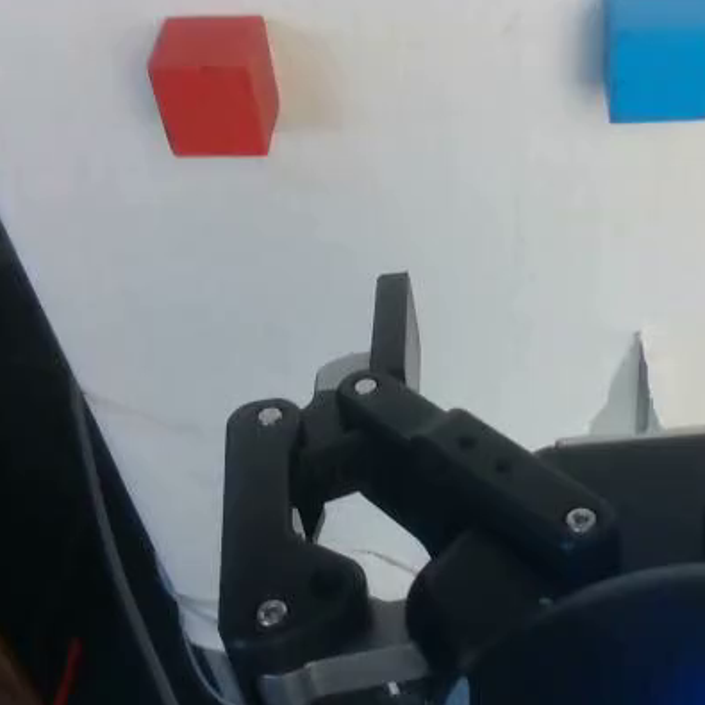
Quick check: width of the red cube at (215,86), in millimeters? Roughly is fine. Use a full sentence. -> Side to side, the width of the red cube at (215,86) is about 61 mm.
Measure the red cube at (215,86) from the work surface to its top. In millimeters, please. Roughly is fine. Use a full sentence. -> In this pose, the height of the red cube at (215,86) is 49 mm.
